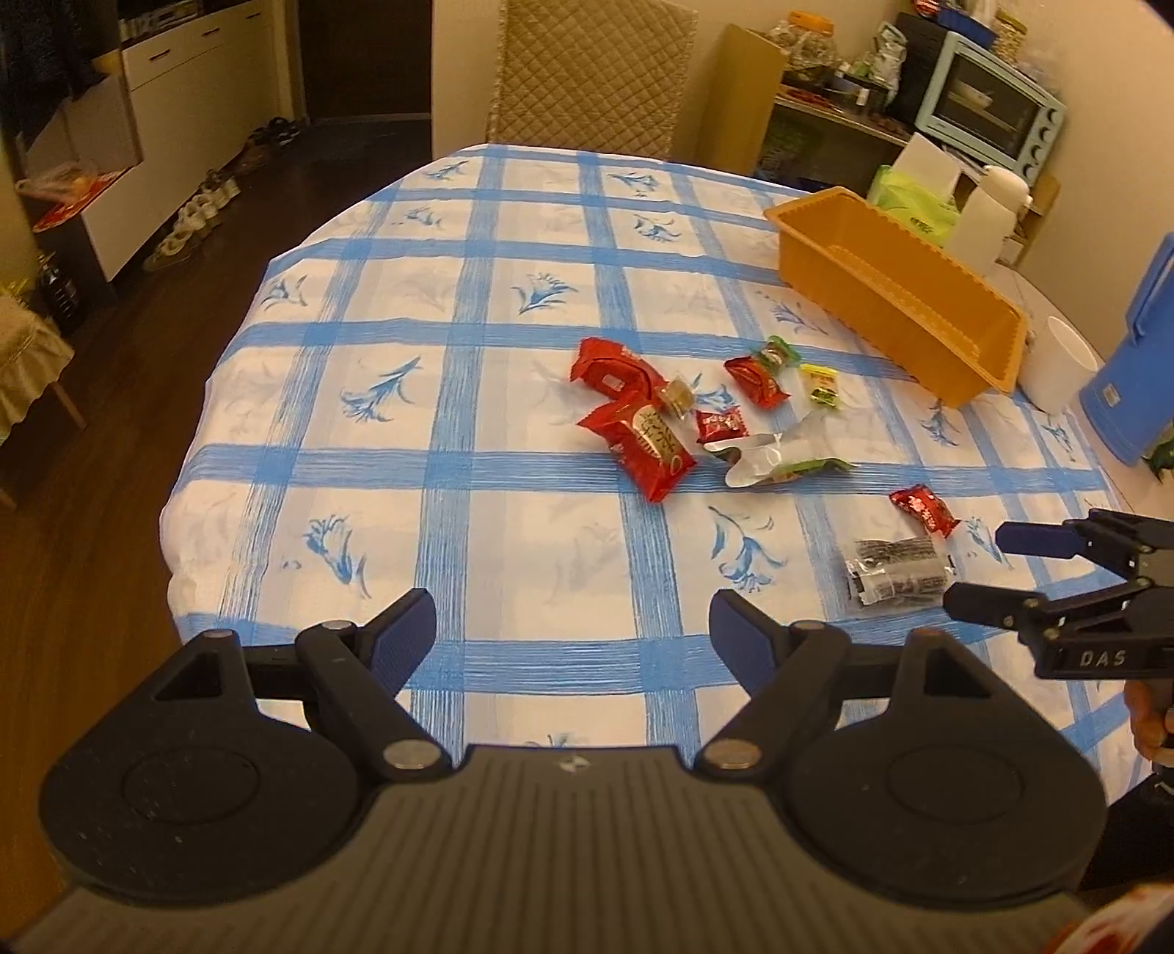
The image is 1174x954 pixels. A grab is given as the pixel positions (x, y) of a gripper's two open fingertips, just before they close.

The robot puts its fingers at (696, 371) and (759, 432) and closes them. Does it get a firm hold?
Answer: No

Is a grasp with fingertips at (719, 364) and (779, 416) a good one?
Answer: Yes

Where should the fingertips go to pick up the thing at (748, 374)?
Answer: [[721, 362], [782, 416]]

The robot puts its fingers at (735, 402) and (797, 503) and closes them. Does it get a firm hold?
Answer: Yes

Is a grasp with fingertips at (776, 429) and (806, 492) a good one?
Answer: Yes

